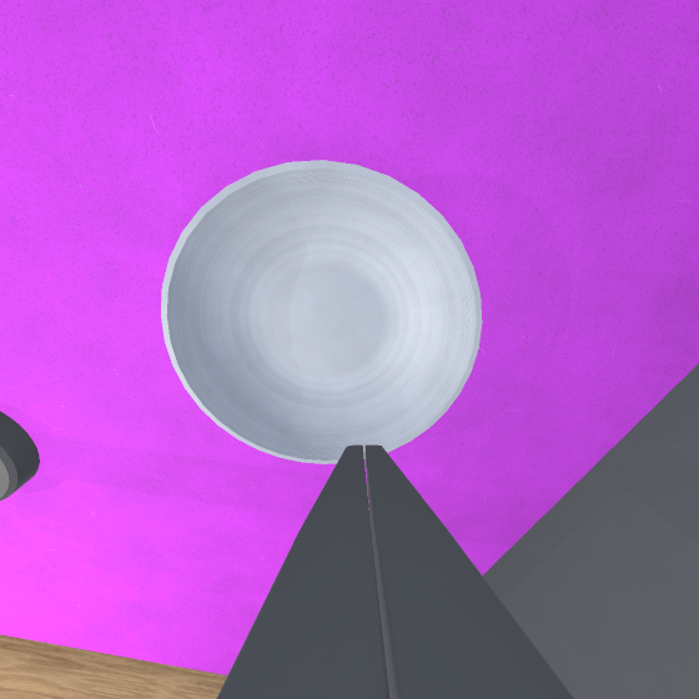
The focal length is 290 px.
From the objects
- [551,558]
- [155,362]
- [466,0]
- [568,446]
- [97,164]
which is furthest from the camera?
[551,558]

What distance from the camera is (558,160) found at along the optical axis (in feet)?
0.512

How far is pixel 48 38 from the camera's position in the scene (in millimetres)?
134

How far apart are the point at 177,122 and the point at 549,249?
216mm

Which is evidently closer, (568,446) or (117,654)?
(568,446)

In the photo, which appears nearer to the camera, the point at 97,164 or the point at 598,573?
the point at 97,164

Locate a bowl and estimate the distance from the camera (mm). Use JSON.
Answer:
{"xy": [321, 311], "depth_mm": 183}

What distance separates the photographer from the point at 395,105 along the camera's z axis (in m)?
0.146

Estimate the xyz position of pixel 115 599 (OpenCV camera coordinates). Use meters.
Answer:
(-0.250, 0.267, 0.309)

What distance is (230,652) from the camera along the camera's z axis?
1.166 ft

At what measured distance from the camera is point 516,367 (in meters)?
0.206

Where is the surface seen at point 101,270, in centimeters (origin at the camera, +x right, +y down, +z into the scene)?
(-15.0, -4.8, 17.5)

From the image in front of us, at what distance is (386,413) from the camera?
19.4 centimetres

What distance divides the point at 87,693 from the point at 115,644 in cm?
4.7

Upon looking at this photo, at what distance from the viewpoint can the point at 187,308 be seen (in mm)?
156

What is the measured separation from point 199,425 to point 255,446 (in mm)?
69

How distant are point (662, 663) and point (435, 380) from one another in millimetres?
488

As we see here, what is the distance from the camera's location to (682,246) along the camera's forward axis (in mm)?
175
